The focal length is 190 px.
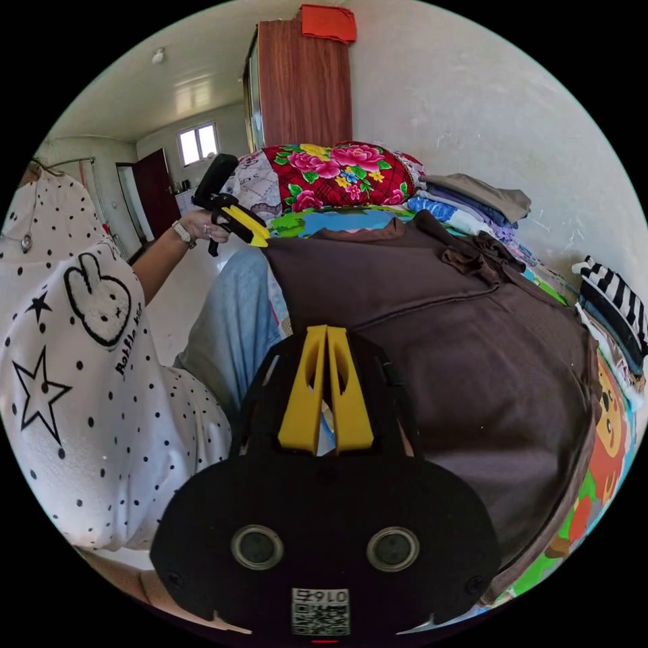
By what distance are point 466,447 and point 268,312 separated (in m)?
0.477

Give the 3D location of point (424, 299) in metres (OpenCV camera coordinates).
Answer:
(0.146, -0.046, 0.263)

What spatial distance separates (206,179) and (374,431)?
0.381 meters

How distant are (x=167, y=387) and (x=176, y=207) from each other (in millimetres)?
4600

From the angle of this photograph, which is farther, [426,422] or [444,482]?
[426,422]

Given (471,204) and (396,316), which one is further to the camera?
(471,204)

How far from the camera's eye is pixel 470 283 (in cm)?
29.5

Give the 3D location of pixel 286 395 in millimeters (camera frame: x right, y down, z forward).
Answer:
(-17, 27, 74)

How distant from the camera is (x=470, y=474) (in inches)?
4.29

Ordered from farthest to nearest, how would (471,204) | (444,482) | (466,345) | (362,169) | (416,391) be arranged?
1. (362,169)
2. (471,204)
3. (466,345)
4. (416,391)
5. (444,482)

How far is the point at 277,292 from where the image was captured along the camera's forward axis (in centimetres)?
40.5

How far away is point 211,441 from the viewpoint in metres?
0.243

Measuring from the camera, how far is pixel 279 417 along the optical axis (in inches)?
2.59

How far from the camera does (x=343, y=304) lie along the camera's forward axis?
258 millimetres

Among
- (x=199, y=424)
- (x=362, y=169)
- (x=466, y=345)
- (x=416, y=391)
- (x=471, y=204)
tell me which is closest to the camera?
(x=416, y=391)

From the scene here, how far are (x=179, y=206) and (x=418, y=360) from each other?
4.770 m

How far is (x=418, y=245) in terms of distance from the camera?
0.418m

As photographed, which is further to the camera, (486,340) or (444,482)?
(486,340)

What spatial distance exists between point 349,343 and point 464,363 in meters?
0.172

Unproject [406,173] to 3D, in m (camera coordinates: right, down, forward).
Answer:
(0.411, -0.818, 0.745)

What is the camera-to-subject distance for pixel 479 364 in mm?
182

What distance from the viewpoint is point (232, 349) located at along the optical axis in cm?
41.0

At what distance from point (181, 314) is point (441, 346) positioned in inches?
66.38
